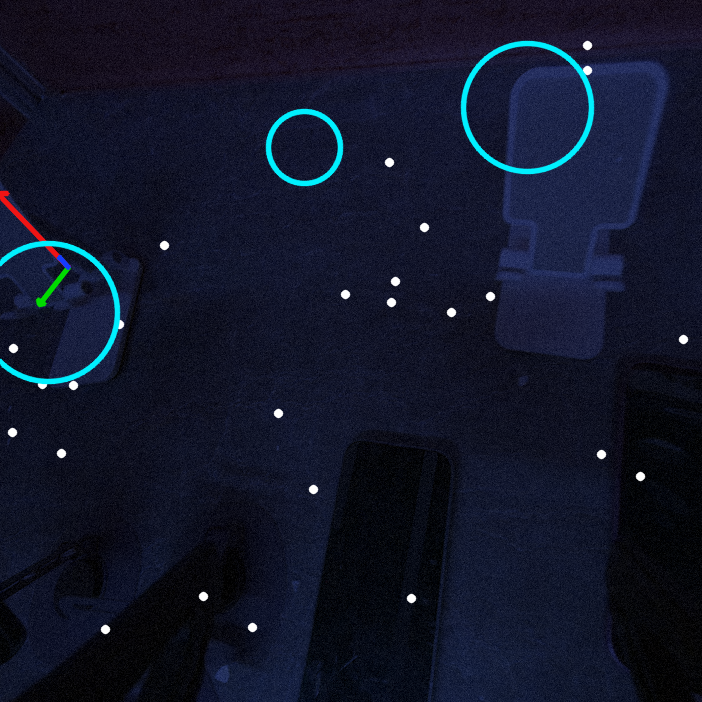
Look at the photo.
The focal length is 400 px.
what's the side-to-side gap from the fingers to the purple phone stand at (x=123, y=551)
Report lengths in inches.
left 7.7 inches
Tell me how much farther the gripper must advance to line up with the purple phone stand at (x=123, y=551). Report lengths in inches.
4.7 inches
